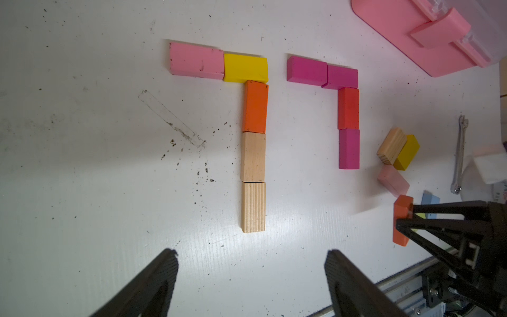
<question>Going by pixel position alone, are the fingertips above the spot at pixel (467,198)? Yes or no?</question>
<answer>no</answer>
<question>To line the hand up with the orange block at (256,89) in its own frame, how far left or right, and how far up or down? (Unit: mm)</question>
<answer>5 mm right / 58 mm up</answer>
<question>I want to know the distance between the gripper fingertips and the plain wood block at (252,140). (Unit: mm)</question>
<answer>148 mm</answer>
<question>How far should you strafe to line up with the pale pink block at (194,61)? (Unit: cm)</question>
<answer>6.6 cm left</answer>
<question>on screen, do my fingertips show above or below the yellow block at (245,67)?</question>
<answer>below</answer>
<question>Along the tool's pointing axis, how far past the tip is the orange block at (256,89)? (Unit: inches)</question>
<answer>6.9 in</answer>
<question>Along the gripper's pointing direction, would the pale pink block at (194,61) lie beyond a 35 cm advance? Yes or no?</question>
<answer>no</answer>
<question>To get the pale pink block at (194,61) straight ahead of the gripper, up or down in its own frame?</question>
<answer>up</answer>
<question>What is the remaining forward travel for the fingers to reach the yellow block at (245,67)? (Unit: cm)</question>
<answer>18.2 cm</answer>
